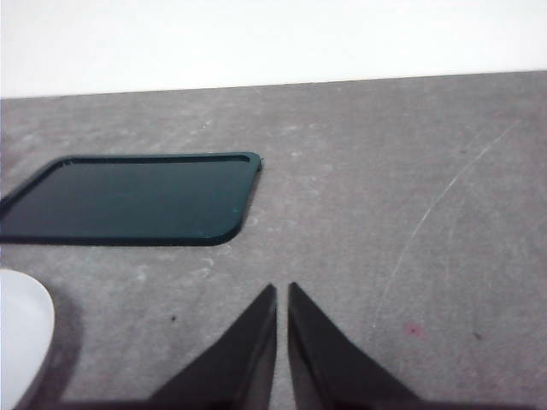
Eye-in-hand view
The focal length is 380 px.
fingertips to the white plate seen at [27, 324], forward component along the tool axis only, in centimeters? 11.7 cm
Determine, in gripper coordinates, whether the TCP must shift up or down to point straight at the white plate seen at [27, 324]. down
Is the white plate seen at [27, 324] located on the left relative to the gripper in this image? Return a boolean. true
